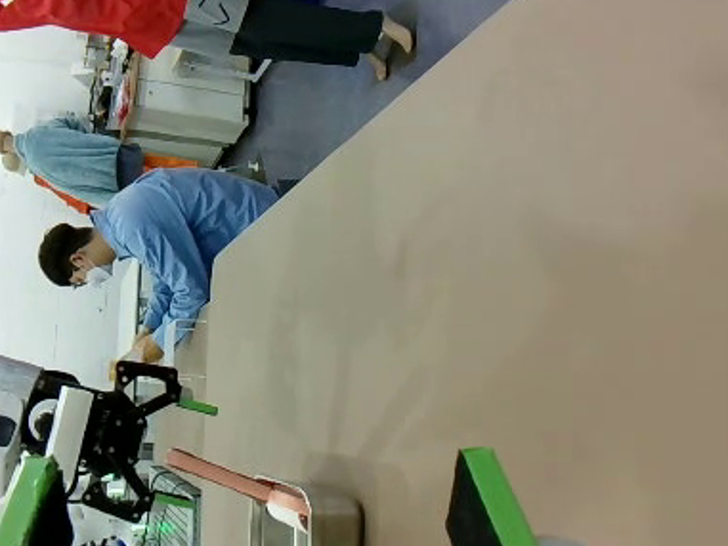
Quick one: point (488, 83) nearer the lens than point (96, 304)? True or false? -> True.
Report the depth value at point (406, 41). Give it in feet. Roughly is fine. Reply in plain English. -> 8 feet.
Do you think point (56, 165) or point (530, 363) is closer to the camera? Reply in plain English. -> Closer: point (530, 363)
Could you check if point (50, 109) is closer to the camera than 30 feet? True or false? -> True.
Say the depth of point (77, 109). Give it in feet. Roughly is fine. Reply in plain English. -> Around 14 feet.
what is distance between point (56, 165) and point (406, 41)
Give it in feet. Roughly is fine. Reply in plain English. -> ~7 feet
